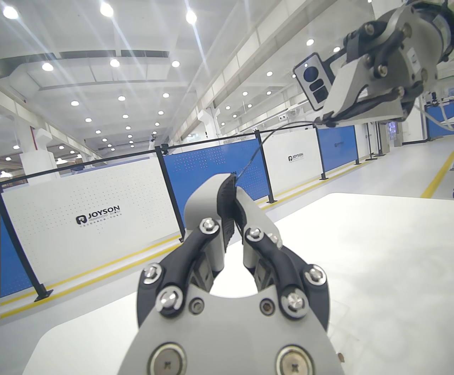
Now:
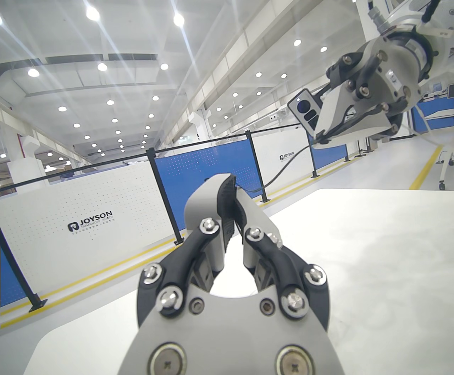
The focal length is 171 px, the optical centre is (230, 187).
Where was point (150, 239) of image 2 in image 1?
[155, 235]
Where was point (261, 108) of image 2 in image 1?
[270, 108]
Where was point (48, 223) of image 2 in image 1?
[57, 215]
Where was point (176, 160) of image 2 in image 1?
[184, 157]
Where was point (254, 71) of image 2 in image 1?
[265, 70]
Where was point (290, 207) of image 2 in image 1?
[300, 210]
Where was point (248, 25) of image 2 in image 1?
[261, 23]
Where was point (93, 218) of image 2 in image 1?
[101, 212]
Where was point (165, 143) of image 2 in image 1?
[173, 140]
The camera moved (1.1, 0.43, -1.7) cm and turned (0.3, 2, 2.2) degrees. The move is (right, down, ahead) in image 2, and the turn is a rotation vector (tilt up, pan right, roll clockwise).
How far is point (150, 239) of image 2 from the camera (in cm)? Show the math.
Same point in image 1: (155, 235)
Lens distortion: small
With the camera's turn undone = (155, 235) rotated by (-0.3, -2, -2.2) degrees = (150, 240)
Parallax in y = 240 − 239 = 1 px, too small to triangulate
Estimated depth ≈ 195.2 cm
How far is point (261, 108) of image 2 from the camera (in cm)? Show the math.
Same point in image 1: (270, 108)
Lens distortion: small
With the camera's turn undone = (270, 108) rotated by (-0.3, -2, -2.2) degrees = (261, 108)
Parallax in x = 261 − 261 = 0 px, too small to triangulate
Estimated depth ≈ 594.7 cm
